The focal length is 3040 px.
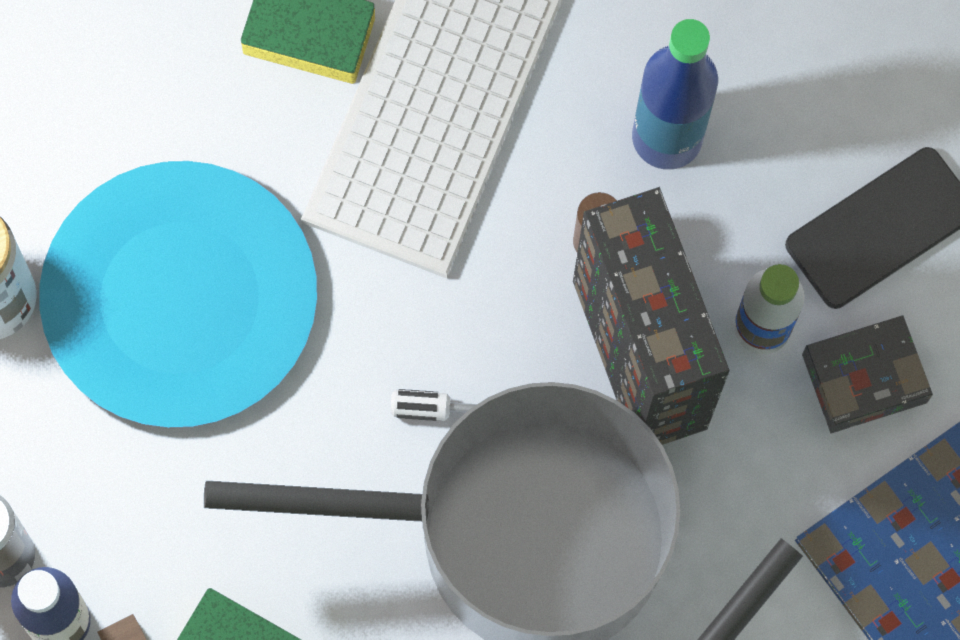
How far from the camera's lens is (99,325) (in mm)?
2488

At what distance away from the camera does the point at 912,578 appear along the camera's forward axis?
243.4cm

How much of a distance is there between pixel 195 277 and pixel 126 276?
0.186 ft

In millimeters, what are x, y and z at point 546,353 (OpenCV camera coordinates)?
(55, 28, 2494)

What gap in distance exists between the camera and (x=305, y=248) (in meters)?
2.494

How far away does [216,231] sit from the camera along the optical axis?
2513 mm

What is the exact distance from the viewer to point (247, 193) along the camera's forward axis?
98.77 inches

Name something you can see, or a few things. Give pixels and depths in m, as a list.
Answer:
- sponge (310, 35): 2.530 m
- box (649, 316): 2.303 m

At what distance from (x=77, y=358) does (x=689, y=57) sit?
560mm

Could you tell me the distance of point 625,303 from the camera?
7.563 ft

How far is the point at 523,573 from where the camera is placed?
2.440 meters

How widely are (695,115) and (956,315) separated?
0.947 ft

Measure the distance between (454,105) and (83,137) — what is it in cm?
31.1

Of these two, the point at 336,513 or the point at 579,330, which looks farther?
the point at 579,330

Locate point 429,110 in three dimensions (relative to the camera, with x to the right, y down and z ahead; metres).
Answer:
(-0.042, -0.175, 2.534)

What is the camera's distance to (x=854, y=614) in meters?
2.425

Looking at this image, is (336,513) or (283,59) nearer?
(336,513)
